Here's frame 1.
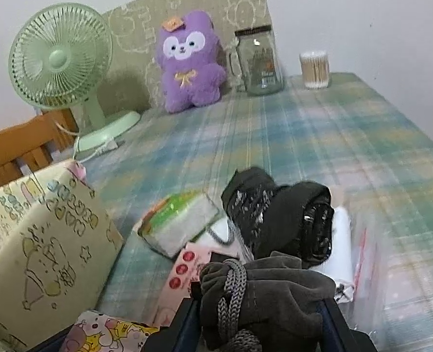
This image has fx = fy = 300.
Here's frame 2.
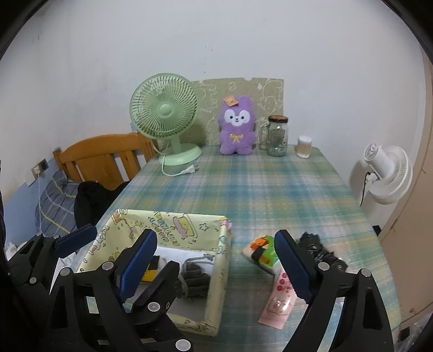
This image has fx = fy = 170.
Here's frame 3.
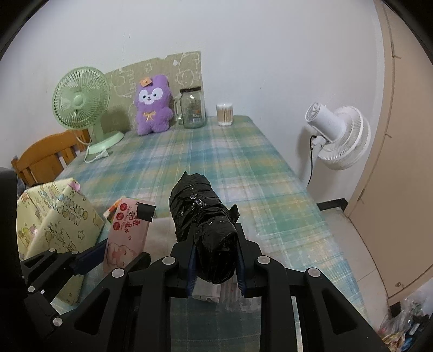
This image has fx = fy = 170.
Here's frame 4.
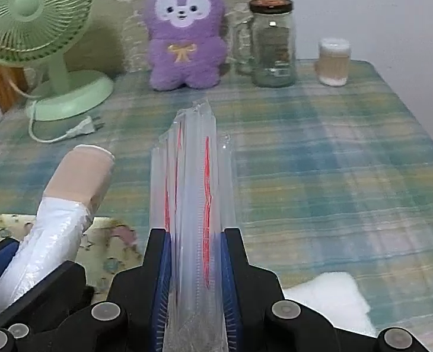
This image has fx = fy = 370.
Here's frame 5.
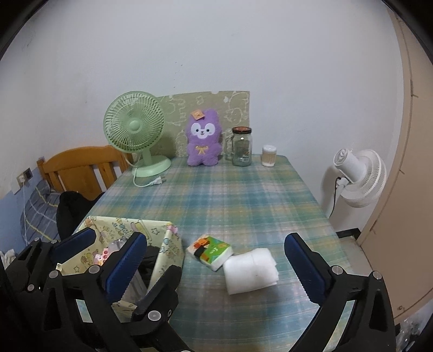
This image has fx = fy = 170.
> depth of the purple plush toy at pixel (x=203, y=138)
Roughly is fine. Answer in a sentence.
The distance between the lens and the purple plush toy at pixel (x=203, y=138) is 24 in.
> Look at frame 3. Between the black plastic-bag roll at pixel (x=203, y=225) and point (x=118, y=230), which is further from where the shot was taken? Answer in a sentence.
As for point (x=118, y=230) and the black plastic-bag roll at pixel (x=203, y=225), the farther away is point (x=118, y=230).
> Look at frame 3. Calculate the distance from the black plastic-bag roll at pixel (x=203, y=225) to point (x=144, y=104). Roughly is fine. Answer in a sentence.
The distance separating the black plastic-bag roll at pixel (x=203, y=225) and point (x=144, y=104) is roughly 22 in.
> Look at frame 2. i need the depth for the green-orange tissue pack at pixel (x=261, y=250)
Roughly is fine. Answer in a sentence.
The green-orange tissue pack at pixel (x=261, y=250) is at a depth of 10 in.
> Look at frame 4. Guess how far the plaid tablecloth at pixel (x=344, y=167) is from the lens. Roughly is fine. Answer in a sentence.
The camera sees the plaid tablecloth at pixel (x=344, y=167) at a depth of 16 in.
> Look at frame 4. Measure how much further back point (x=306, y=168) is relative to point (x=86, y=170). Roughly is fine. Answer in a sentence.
Behind point (x=86, y=170), at a greater camera distance, sits point (x=306, y=168), by 10 in.
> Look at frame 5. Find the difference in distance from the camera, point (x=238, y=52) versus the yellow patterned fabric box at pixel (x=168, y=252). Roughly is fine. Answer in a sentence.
How much farther point (x=238, y=52) is than the yellow patterned fabric box at pixel (x=168, y=252) from the camera: 11 in.
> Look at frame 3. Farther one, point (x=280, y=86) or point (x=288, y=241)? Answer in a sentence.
Comparing point (x=288, y=241) and point (x=280, y=86), the more distant object is point (x=280, y=86).
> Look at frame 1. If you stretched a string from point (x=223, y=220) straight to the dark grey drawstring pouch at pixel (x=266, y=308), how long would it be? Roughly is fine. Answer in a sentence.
distance from point (x=223, y=220) to the dark grey drawstring pouch at pixel (x=266, y=308) is roughly 5 in
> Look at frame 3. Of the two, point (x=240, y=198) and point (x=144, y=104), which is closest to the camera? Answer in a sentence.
Weighing point (x=240, y=198) against point (x=144, y=104) for camera distance, the nearer is point (x=240, y=198).
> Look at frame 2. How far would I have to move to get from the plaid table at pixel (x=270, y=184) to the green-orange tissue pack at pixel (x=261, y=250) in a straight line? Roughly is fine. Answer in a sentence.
From the plaid table at pixel (x=270, y=184) to the green-orange tissue pack at pixel (x=261, y=250) it is 9 in.
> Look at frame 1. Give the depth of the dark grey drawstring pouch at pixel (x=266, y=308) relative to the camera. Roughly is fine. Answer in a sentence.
The dark grey drawstring pouch at pixel (x=266, y=308) appears at a camera distance of 4 in.
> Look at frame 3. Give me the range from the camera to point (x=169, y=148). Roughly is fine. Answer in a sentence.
Seen from the camera, point (x=169, y=148) lies at a depth of 17 in.
